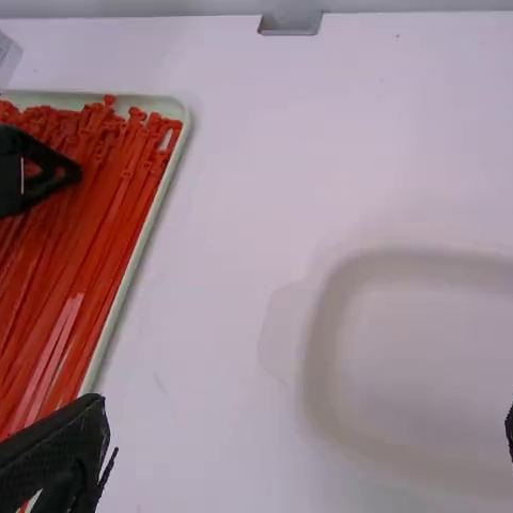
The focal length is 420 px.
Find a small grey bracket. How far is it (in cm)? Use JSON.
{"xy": [290, 22], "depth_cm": 43.0}
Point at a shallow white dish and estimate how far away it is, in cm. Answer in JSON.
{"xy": [467, 354], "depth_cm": 27.2}
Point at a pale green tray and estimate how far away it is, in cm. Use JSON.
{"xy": [171, 160], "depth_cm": 36.8}
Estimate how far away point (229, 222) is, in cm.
34.6
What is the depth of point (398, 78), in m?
0.375
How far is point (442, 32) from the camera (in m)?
0.388
